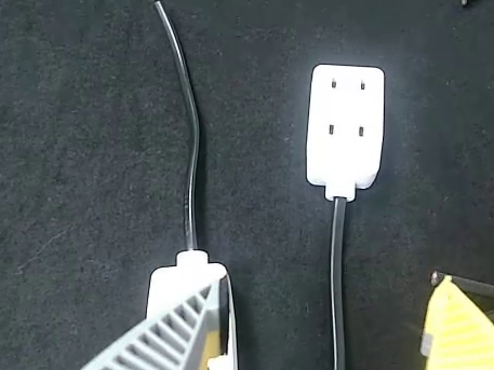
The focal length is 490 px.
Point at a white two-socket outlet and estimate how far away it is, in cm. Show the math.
Location: (346, 93)
Opposite edges: (342, 195), (349, 66)
Size in pixels = √((349 - 342)² + (195 - 66)²) = 129 px
Physical size ≈ 5.3 cm
Distance = focal length × physical size / size in pixels = 490 × 5.3 / 129 = 20.1 cm
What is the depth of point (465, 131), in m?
0.212
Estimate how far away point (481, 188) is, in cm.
20.2
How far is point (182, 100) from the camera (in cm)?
22.0
